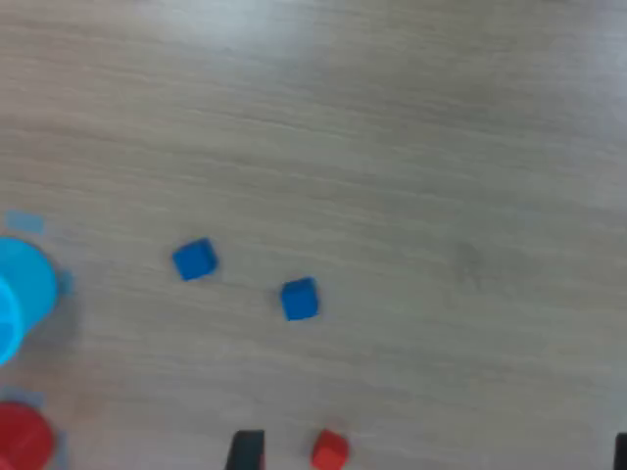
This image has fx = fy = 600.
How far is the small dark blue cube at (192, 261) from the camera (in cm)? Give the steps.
True size ≈ 3.3 cm
Opposite edges: (177, 268), (214, 251)
Size in the image = √((214 − 177)² + (268 − 251)²) = 41 px
Depth = focal length × true size / size in the image = 600 × 3.3 / 41 = 48.3 cm
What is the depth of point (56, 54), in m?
0.474
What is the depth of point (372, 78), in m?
0.457
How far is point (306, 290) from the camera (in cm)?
48.8
